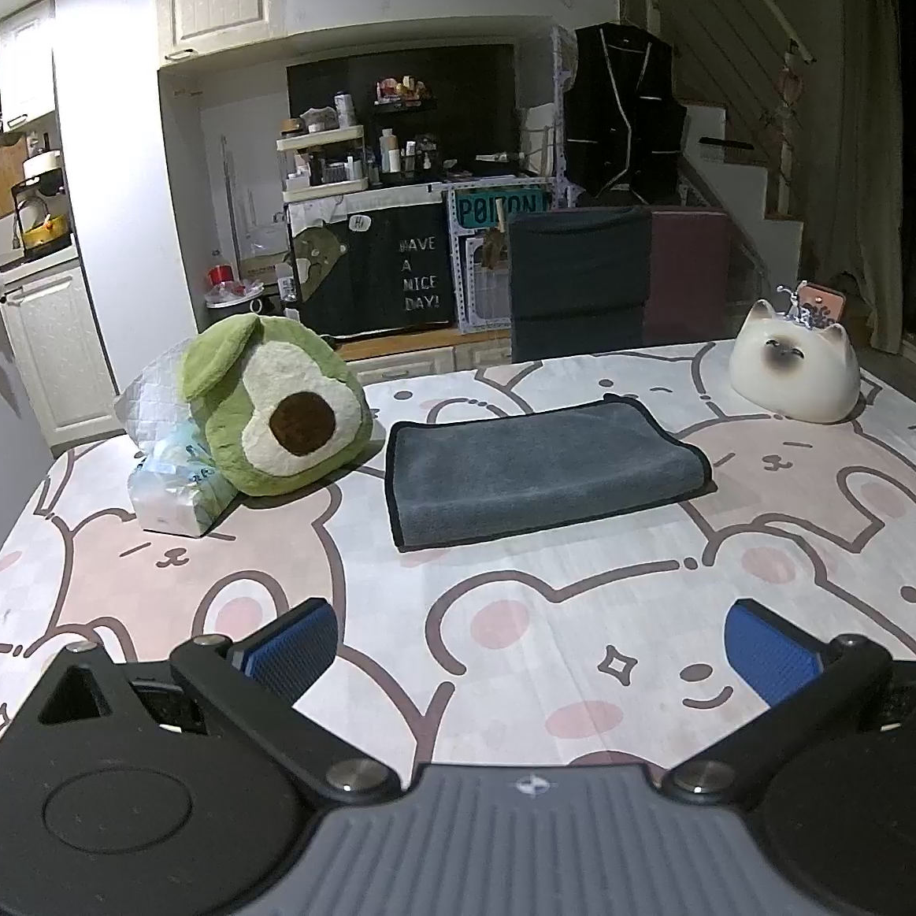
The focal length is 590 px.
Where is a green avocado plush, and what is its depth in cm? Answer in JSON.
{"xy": [277, 413], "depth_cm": 54.2}
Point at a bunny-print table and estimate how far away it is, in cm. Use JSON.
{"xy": [533, 649], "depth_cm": 41.1}
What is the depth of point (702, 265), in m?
2.138
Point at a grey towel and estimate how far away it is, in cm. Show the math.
Pixel: (541, 472)
Edges: (385, 489), (698, 448)
Size in pixels = sqrt((698 - 385)^2 + (489 - 448)^2) = 316 px
True size ≈ 31.0 cm
Depth = focal length * true size / size in pixels = 590 * 31.0 / 316 = 57.9 cm
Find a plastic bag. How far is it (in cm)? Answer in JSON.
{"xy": [171, 483], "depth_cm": 49.0}
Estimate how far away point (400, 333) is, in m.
2.326
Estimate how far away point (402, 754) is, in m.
0.338
